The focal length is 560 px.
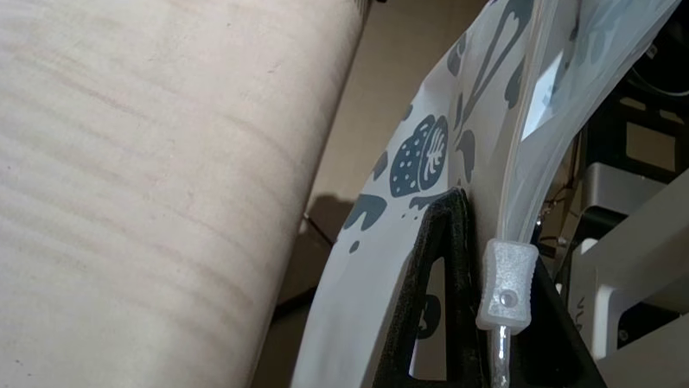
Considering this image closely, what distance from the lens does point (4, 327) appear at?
0.688 ft

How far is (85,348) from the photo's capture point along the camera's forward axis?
210 mm

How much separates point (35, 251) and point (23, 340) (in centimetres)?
3.3

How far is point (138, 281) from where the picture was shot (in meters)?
0.225

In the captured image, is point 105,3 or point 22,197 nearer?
point 22,197

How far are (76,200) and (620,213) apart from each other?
44.8 centimetres

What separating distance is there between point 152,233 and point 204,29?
11.1 centimetres

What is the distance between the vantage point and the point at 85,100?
0.259 metres

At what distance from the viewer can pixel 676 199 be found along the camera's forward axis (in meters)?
0.347

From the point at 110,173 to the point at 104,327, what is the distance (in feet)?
0.213

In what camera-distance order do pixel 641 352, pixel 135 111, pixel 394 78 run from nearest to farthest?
pixel 135 111 → pixel 641 352 → pixel 394 78

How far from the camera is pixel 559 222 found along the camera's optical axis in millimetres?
563

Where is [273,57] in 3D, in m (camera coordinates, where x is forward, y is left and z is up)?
(0.292, 0.034, 0.068)

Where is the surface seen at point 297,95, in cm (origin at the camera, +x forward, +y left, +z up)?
(28.9, 2.2, 4.8)

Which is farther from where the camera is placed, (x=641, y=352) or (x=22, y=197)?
(x=641, y=352)

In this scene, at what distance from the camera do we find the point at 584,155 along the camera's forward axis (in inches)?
21.29

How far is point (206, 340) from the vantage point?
22.3cm
